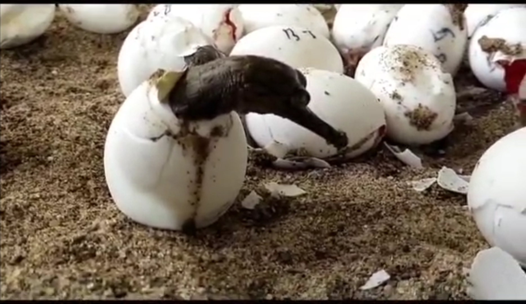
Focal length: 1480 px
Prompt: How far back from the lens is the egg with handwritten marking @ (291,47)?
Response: The camera sees the egg with handwritten marking @ (291,47) at a depth of 96.9 centimetres.

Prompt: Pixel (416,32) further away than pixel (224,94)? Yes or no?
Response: Yes.

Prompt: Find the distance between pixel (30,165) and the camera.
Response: Seen from the camera, pixel (30,165) lies at a depth of 88.6 centimetres.

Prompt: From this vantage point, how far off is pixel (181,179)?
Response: The distance from the camera to pixel (181,179) is 80.4 centimetres.

